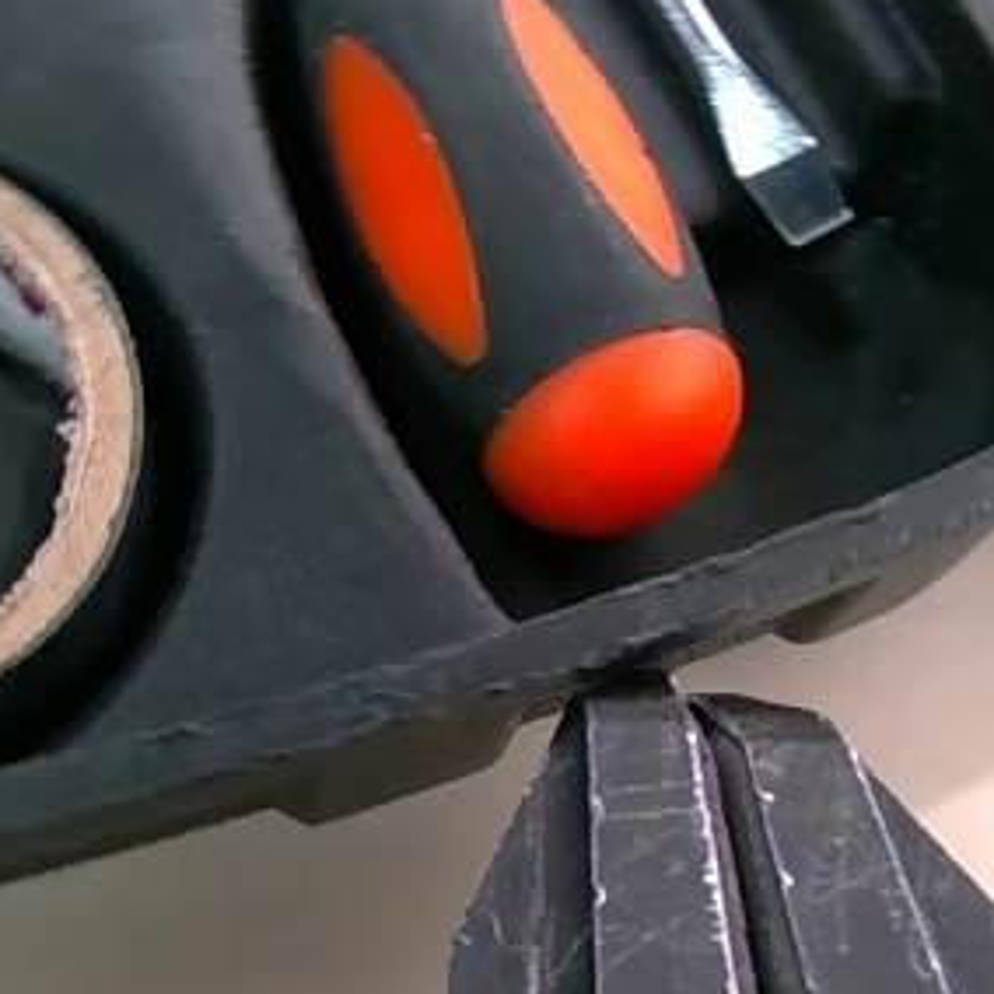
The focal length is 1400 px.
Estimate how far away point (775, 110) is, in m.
0.135
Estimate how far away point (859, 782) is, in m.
0.083
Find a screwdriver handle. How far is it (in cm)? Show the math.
Position in the image: (498, 243)
Edge pixels: (347, 232), (616, 97)
Size in the image = sqrt((616 - 347)^2 + (232 - 97)^2) = 301 px
Physical size ≈ 2.5 cm
Depth = focal length * physical size / size in the image = 1400 * 2.5 / 301 = 11.6 cm
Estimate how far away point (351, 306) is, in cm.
11.9
